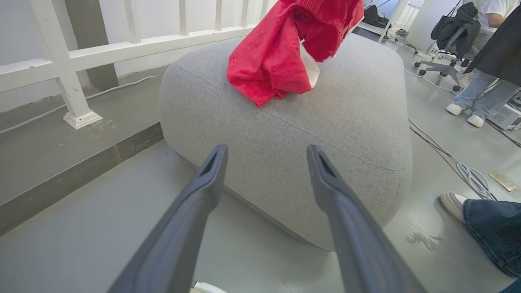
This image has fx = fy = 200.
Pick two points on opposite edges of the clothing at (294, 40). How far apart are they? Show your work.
Real size ≈ 13.5 cm
Edges: (265, 16), (320, 62)
Size in the image = √((320 − 265)² + (62 − 16)²) = 72 px
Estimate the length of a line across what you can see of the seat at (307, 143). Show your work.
Real size ≈ 51.8 cm
Edges: (172, 149), (410, 140)
Size in the image = √((410 − 172)² + (149 − 140)²) = 238 px
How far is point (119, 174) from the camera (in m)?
0.540
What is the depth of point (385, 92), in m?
0.471
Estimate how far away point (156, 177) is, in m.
0.561
